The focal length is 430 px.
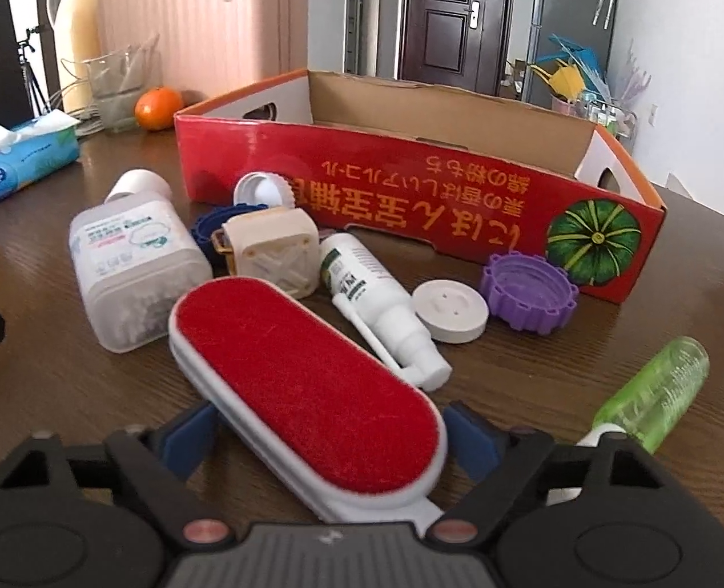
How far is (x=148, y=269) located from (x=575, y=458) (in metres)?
0.179

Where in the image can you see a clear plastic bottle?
[131,265]

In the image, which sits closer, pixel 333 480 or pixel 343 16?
pixel 333 480

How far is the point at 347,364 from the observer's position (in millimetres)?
142

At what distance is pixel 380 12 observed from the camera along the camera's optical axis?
3520 mm

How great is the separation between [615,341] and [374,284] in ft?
0.490

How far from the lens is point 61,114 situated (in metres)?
0.359

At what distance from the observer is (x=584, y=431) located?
0.551 feet

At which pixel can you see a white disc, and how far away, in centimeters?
(450, 308), 21.5 centimeters

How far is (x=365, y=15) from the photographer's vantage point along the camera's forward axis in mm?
3359

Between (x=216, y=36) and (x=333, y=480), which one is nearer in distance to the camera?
(x=333, y=480)

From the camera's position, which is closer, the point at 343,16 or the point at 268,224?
the point at 268,224

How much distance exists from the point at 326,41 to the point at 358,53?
75.0cm

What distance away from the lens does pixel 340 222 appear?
0.280 metres

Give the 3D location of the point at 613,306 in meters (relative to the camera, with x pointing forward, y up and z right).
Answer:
(0.243, -0.007, 0.165)

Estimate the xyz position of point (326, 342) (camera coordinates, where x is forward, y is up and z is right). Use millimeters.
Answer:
(151, -17, -13)

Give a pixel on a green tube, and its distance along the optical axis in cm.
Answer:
(656,390), 15.2 cm

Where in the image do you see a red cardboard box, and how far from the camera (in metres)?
(415, 197), 0.250 metres

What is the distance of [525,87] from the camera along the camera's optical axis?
2607 mm

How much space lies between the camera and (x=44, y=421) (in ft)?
0.481

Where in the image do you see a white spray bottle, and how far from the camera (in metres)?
[377, 299], 0.188 metres

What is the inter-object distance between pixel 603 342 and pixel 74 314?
30.5cm

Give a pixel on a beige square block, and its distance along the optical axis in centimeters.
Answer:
[274,249], 20.8 centimeters
